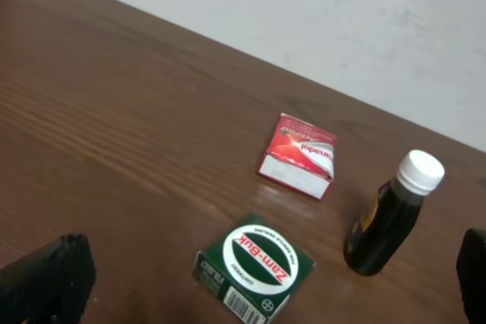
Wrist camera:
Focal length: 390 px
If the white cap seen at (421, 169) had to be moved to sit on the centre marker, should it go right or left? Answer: left
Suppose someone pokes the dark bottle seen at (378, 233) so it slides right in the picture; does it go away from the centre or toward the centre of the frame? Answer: away from the centre
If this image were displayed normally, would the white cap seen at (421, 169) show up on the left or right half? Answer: right
